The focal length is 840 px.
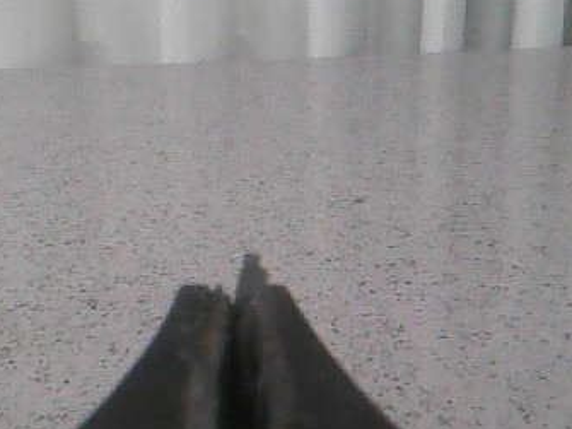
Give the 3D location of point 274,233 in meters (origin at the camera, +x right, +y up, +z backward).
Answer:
(-0.006, -0.009, -0.401)

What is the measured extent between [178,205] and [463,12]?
43.1cm

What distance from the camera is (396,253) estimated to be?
38.2 centimetres

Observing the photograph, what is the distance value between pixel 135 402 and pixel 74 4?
0.695 metres

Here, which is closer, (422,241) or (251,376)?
(251,376)

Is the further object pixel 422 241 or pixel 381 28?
pixel 381 28

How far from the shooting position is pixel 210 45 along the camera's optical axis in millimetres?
741

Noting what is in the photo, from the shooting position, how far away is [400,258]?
0.376 m

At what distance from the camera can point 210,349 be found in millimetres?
98

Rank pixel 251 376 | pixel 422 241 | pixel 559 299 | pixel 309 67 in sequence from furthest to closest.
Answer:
1. pixel 309 67
2. pixel 422 241
3. pixel 559 299
4. pixel 251 376

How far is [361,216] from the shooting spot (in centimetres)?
42.0

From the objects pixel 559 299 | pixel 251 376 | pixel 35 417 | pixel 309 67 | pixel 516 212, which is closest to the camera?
pixel 251 376

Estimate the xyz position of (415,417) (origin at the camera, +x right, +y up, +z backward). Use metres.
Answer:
(0.041, -0.064, -0.274)

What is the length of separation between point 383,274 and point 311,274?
0.030 meters

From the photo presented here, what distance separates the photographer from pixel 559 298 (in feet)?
1.128

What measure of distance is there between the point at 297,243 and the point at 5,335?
138mm

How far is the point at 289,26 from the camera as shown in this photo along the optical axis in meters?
0.749

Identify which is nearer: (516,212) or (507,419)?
(507,419)

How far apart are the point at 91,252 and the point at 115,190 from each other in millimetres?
75

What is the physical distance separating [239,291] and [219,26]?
2.095 feet

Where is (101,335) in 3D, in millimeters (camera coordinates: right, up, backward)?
(-70, -46, -318)

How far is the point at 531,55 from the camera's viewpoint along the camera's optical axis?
751mm

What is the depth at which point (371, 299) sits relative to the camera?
34.3 centimetres
